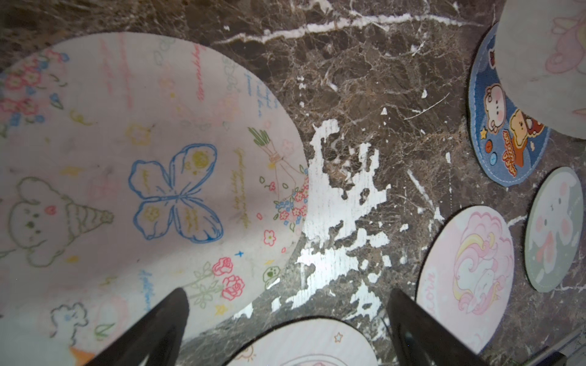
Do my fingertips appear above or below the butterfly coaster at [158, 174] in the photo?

below

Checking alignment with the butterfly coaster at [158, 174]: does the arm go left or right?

left

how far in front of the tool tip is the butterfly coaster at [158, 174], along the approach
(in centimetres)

4.6cm

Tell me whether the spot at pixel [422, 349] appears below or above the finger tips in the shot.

below

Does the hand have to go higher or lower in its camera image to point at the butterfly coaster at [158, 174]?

up

